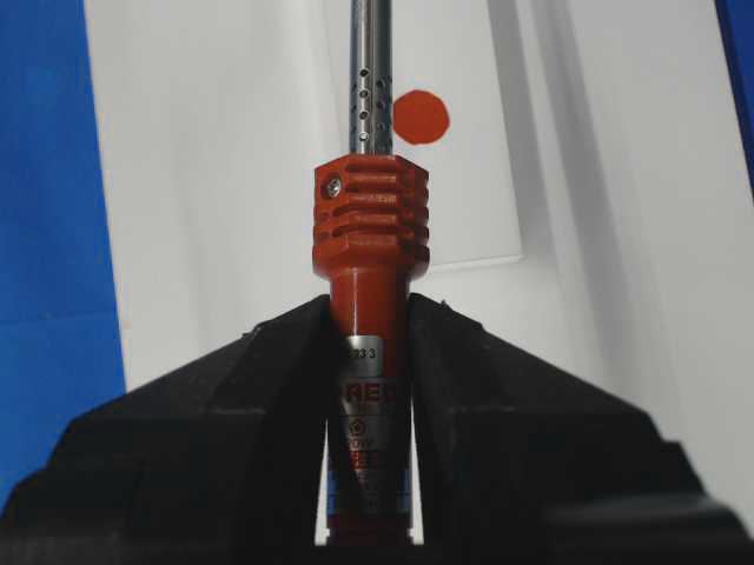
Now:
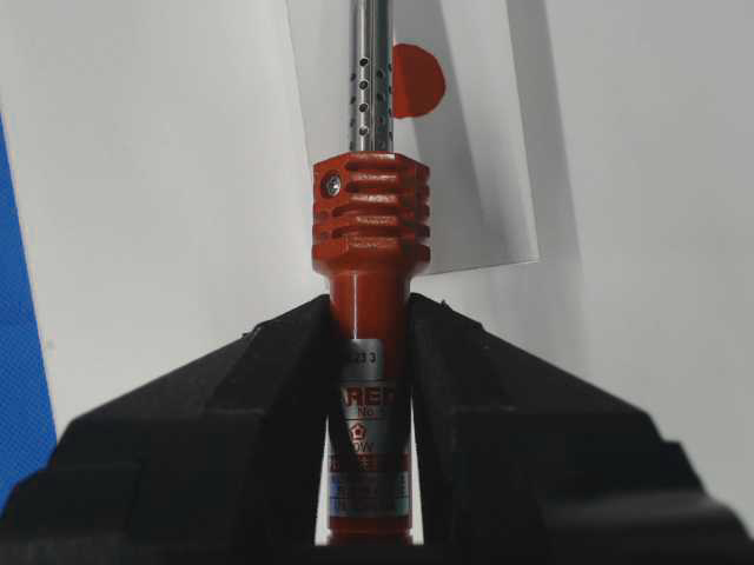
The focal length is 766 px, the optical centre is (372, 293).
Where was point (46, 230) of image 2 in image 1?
[129, 233]
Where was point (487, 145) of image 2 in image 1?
[481, 167]
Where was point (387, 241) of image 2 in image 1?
moved
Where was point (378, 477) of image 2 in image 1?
moved
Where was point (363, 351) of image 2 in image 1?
moved
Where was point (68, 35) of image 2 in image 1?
[155, 85]
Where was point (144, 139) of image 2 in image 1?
[211, 164]
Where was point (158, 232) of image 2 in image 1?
[219, 237]
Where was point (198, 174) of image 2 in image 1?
[252, 192]
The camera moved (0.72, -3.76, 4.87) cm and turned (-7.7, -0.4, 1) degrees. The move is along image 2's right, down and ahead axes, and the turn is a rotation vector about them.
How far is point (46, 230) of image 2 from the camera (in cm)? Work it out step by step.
Same point in image 1: (129, 233)
Lens distortion: small
Corrected for the turn = (129, 233) rotated by (7.7, 0.4, -1) degrees = (128, 132)
Shift in y = 132 − 230 = -98 px
Pixels from centre = 132 − 293 = -161 px
Depth = (focal length × move down − pixels from centre × move ahead) / shift = (766 × (-3.76) − (-161) × 4.87) / (-98) = (-2880.16 − (-784.07)) / (-98) = -2096.09 / (-98) = 21.4 cm
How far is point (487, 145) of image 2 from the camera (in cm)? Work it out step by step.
Same point in image 1: (481, 167)
Lens distortion: small
Corrected for the turn = (481, 167) rotated by (7.7, 0.4, -1) degrees = (487, 56)
Shift in y = 56 − 145 = -89 px
Pixels from centre = 56 − 293 = -237 px
Depth = (focal length × move down − pixels from centre × move ahead) / shift = (766 × (-3.76) − (-237) × 4.87) / (-89) = (-2880.16 − (-1154.19)) / (-89) = -1725.97 / (-89) = 19.4 cm
